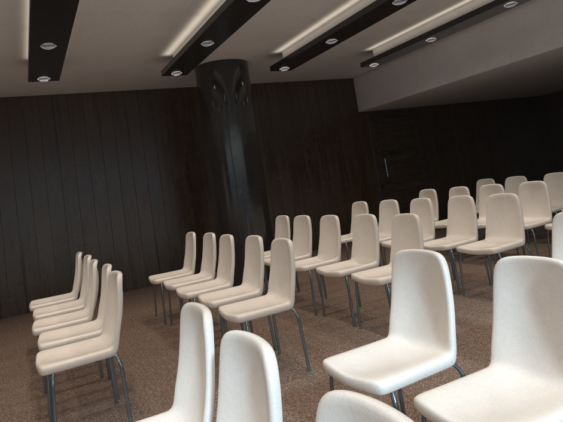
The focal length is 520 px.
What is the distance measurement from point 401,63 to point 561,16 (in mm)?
3027

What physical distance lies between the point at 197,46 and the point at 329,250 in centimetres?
263

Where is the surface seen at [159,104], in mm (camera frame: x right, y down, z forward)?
(-2035, -1759, 8556)

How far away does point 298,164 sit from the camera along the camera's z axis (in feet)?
31.8

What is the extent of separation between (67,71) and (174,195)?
9.04 ft

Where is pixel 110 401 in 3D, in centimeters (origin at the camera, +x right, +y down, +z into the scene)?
(-118, 130, 383)

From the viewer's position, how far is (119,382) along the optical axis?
4.20 meters

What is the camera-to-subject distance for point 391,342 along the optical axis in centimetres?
269

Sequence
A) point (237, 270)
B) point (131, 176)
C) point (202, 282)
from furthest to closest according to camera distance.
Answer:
point (131, 176), point (237, 270), point (202, 282)

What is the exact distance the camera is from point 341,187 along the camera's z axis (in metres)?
10.1

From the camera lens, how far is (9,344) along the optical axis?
5975 millimetres

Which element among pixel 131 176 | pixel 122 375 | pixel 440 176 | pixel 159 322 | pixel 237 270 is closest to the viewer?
pixel 122 375

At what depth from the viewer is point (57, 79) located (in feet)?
19.9

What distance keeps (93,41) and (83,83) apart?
2046mm

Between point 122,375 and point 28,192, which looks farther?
point 28,192

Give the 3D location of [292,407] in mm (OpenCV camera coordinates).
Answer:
(65, 1143, 3286)

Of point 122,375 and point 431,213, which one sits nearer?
point 122,375

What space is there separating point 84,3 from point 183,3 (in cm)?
91

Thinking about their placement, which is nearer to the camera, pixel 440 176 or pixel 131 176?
pixel 131 176

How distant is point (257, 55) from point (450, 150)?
575 cm

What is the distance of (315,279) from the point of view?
7.05 m

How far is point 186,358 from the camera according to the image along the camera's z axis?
7.30 feet

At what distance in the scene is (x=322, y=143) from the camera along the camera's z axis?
32.5 ft
